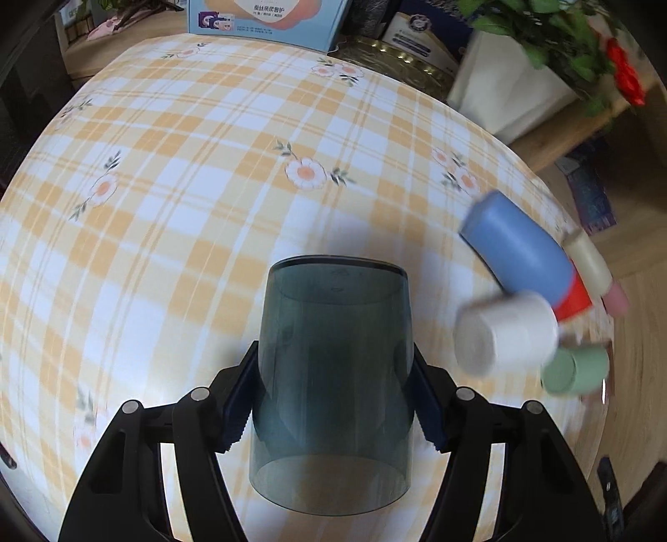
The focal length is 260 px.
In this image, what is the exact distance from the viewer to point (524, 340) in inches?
5.34

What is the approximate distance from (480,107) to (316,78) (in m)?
0.234

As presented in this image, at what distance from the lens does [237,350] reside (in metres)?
0.139

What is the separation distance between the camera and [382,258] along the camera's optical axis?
18.2 centimetres

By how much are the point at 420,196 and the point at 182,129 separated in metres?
0.217

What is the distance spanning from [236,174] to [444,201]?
7.16 inches

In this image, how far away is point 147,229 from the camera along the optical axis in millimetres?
139

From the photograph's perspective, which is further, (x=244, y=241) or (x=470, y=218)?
(x=470, y=218)

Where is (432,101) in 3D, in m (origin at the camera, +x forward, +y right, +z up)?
(0.269, 0.137, 0.238)

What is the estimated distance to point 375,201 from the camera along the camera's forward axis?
193 mm

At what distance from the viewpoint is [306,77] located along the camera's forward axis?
0.725ft

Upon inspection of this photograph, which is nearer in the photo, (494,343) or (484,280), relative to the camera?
(494,343)

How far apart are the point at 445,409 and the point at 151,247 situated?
181mm

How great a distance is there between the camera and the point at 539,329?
13.7 centimetres

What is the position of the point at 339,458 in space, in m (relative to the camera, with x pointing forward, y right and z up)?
(0.068, 0.002, -0.058)

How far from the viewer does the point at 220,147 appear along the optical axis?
17.0 cm

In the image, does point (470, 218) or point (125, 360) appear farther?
point (470, 218)

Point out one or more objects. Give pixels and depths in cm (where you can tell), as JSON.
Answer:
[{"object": "checked tablecloth", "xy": [187, 187], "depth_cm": 15.5}, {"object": "smoky grey see-through cup", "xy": [333, 375]}]
